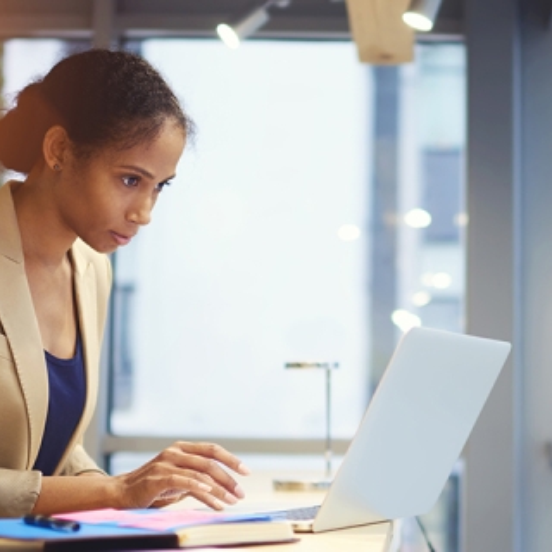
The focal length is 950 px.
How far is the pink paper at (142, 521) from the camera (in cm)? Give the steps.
Edges: (52, 515), (231, 517)
Physical size ≈ 23.8 cm
Size in pixels = sqrt((231 - 52)^2 + (517 - 515)^2) = 179 px
Depth = focal length * physical size / size in pixels = 950 * 23.8 / 179 = 126.3 cm
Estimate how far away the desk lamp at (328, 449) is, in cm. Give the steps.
Edges: (309, 362), (301, 491)
Physical size ≈ 31.3 cm
Size in pixels = sqrt((309 - 301)^2 + (491 - 362)^2) = 129 px
Depth = focal length * physical size / size in pixels = 950 * 31.3 / 129 = 230.5 cm
